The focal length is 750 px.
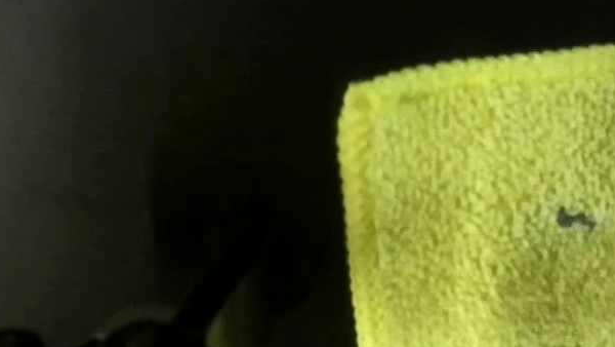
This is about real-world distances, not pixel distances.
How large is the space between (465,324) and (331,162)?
0.148 ft

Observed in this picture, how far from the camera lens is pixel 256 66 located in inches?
5.58

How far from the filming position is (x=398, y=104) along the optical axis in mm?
146

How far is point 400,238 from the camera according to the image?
0.154 metres

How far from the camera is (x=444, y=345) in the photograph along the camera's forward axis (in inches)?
6.33

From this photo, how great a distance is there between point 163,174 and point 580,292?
89mm

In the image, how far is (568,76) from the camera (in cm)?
14.5

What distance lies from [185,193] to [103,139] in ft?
0.063

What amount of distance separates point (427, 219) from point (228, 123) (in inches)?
1.76

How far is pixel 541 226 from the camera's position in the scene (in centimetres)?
15.3

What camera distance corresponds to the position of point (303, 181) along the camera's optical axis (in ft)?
0.499

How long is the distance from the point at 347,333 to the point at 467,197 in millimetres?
42

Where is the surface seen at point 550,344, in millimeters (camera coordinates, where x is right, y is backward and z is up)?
(52, -161, -36)

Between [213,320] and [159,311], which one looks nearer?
[213,320]

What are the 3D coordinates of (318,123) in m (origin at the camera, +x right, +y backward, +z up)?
(0.002, -0.147, 0.010)

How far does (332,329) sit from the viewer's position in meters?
0.167

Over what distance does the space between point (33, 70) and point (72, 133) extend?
0.045 feet

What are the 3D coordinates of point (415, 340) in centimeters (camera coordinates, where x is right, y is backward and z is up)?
(2.3, -16.1, -3.5)

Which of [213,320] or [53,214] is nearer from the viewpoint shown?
[213,320]

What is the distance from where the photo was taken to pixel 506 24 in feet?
0.466

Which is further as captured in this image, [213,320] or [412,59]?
[412,59]
